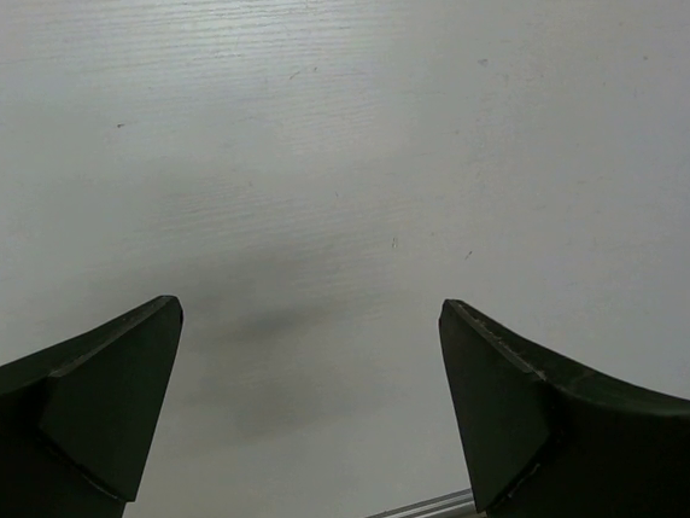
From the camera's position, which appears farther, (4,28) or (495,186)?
(495,186)

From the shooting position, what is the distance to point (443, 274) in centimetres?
31.0

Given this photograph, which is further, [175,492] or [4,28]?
[175,492]

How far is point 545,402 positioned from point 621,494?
18 mm

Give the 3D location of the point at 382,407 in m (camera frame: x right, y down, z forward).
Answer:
(0.026, 0.101, 0.324)

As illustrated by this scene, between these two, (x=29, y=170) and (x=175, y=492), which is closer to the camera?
(x=29, y=170)

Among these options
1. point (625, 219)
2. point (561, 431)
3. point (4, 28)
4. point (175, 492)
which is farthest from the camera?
point (625, 219)

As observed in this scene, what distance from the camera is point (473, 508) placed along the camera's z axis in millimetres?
367

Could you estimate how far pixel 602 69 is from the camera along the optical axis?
301 millimetres

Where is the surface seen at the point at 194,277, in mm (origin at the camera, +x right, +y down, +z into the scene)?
(-87, 10, 271)

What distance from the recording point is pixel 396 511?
13.77 inches

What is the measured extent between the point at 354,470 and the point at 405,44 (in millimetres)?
278

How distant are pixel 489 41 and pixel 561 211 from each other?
0.394 ft

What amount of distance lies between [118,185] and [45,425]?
0.197m

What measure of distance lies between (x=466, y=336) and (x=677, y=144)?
0.985 feet

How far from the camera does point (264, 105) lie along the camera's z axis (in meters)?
0.257

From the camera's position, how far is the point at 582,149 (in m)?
0.312

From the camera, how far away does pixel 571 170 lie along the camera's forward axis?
1.030 feet

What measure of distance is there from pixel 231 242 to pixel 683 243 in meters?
0.322

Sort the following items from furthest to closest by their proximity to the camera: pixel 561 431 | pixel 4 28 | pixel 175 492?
pixel 175 492, pixel 4 28, pixel 561 431

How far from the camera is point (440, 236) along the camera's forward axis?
11.92 inches

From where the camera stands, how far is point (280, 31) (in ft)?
0.820

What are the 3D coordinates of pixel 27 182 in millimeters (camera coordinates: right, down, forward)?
(-166, -40, 237)
